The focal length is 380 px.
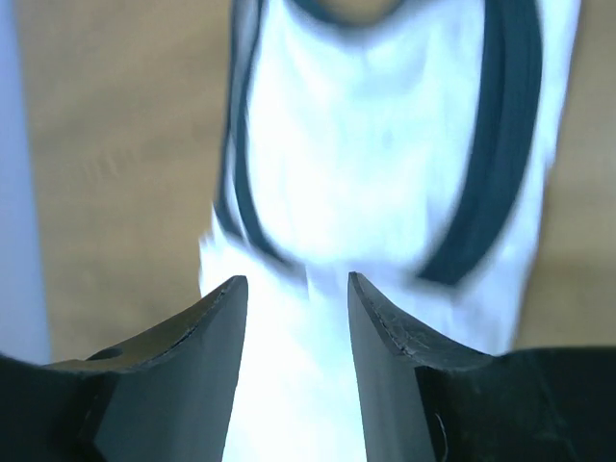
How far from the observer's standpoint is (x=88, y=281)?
1.676ft

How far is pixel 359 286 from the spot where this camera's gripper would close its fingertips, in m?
0.031

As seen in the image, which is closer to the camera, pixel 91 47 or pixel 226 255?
pixel 226 255

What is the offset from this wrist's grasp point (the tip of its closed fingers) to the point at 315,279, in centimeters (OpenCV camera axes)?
(0.9, 1.5, 13.4)

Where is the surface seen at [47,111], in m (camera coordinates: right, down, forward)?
(-0.378, -0.177, 0.542)

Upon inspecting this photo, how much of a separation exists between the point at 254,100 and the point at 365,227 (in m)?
0.139

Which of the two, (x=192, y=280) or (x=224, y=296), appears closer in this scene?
(x=224, y=296)

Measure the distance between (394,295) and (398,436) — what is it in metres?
0.185

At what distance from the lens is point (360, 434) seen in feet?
0.889

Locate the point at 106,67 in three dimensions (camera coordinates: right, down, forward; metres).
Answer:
(-0.235, -0.192, 0.435)

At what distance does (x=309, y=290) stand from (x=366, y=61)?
0.538 feet

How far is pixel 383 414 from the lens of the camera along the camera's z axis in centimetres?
7.8

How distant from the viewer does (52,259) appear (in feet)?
1.898

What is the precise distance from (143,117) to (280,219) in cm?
21.5

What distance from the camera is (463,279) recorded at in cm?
22.0

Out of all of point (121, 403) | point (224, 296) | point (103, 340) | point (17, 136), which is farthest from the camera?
point (17, 136)

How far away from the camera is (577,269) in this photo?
0.612 feet

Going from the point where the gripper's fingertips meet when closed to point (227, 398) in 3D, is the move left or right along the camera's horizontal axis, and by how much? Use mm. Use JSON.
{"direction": "left", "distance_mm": 19}

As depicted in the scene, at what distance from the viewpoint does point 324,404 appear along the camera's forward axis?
0.288 metres

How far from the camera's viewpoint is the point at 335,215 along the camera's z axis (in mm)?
268

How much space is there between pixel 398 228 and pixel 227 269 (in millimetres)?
167

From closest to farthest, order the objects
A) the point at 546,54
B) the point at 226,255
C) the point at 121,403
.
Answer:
1. the point at 121,403
2. the point at 546,54
3. the point at 226,255

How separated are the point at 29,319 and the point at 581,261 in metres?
0.758

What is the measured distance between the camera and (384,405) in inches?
3.01

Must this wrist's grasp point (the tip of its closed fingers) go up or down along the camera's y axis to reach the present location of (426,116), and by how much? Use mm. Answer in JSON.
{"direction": "up", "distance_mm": 88}

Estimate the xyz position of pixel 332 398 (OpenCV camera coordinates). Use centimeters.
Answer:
(1.7, 12.3, 28.3)

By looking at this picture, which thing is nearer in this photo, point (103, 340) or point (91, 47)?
point (91, 47)
